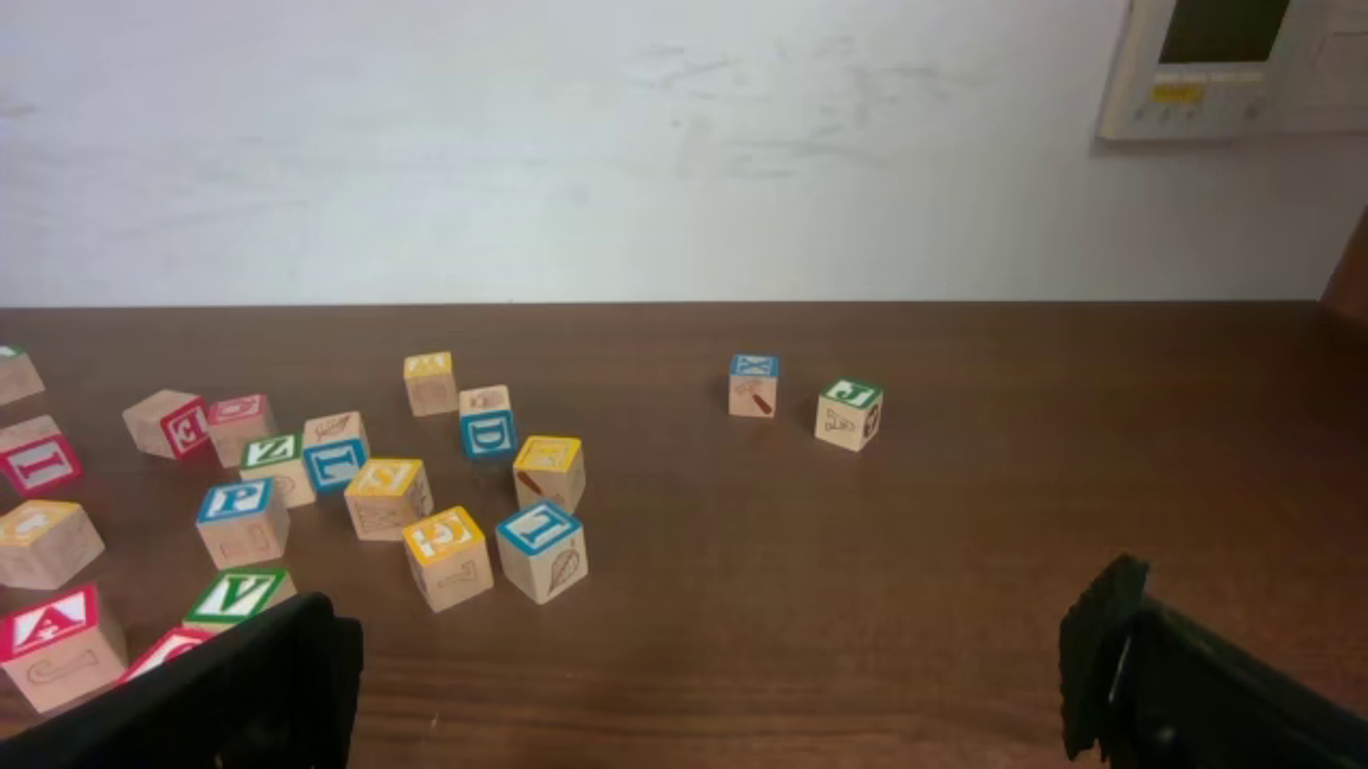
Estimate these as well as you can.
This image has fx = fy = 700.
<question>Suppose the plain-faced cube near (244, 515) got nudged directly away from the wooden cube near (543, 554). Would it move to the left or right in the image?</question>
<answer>Left.</answer>
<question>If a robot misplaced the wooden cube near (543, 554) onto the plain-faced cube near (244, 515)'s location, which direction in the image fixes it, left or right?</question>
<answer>Right.</answer>
